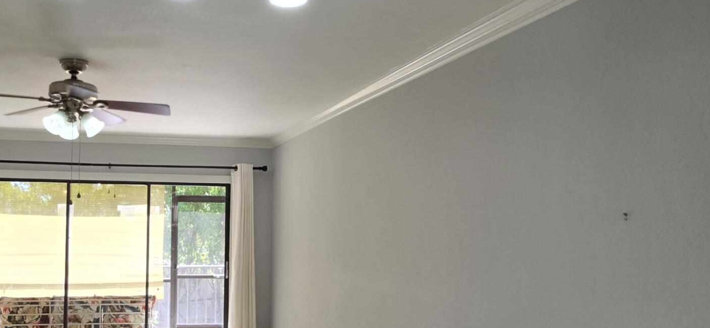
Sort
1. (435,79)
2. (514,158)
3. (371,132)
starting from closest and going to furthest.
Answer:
(514,158)
(435,79)
(371,132)

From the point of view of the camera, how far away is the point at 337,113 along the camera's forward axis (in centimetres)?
458

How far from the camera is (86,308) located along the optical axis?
18.5 ft

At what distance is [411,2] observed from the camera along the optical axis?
8.17ft

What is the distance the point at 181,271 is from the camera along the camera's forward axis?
6.05 meters

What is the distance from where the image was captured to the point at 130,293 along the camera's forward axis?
582 centimetres

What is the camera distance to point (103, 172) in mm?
5637

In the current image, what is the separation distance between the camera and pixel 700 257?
188 centimetres

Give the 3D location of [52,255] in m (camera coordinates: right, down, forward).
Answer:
(-3.22, 0.97, 5.48)

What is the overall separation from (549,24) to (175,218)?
179 inches

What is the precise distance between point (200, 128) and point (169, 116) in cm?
90

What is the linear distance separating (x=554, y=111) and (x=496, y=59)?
0.46 metres

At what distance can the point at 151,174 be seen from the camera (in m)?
5.83

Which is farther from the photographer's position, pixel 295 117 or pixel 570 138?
pixel 295 117

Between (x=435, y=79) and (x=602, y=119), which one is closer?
(x=602, y=119)

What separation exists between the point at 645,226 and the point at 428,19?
1202 millimetres

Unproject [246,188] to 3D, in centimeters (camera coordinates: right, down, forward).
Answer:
(-122, 27, 612)

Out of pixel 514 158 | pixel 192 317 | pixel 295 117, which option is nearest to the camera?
pixel 514 158

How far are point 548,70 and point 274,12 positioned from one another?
111 centimetres

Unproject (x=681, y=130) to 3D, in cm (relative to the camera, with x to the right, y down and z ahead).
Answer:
(89, -8, 197)

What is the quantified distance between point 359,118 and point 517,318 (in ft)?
6.49

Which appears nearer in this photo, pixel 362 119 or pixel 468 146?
pixel 468 146

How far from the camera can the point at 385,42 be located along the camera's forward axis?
3.00 m
